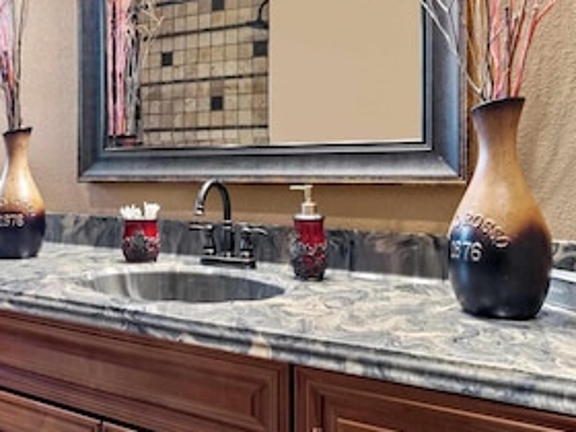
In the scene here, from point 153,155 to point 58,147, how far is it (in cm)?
39

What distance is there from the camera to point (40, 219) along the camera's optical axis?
163 cm

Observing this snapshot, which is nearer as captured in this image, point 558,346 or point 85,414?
point 558,346

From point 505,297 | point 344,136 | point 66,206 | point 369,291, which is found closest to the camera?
point 505,297

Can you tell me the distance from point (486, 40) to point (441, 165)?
0.89 feet

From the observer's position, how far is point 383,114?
1.48m

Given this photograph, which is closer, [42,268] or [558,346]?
[558,346]

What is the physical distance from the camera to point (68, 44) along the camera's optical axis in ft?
6.15

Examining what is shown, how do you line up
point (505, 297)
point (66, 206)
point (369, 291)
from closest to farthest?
1. point (505, 297)
2. point (369, 291)
3. point (66, 206)

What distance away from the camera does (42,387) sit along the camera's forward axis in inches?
46.1

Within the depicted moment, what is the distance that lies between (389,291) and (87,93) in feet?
3.60

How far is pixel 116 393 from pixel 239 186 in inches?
27.7

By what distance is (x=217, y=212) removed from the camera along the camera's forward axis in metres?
1.69

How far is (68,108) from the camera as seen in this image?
188 cm

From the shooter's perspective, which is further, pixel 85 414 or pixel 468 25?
pixel 468 25

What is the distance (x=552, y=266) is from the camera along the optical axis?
1199 millimetres

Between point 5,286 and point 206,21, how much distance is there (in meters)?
0.89

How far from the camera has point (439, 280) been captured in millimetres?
1401

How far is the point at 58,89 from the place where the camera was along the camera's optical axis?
190cm

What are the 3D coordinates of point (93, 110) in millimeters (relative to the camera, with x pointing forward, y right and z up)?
(1819, -596, 325)

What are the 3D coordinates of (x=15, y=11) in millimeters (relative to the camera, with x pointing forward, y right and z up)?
(1925, -905, 683)

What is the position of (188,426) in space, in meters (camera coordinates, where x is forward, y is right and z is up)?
(1.02, -0.17, -0.35)

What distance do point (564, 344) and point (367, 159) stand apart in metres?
0.66
